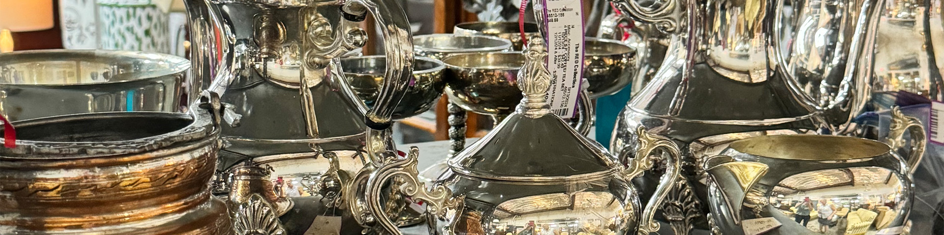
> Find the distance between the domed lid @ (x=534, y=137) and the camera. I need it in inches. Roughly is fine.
about 30in
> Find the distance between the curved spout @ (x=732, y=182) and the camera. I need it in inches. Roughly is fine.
about 31in
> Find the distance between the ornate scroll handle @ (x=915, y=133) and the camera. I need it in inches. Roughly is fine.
about 34in
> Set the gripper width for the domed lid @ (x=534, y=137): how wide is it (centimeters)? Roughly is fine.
about 8cm
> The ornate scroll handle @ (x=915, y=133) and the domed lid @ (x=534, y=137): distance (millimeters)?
about 270mm
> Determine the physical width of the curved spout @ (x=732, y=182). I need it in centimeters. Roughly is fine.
about 3cm
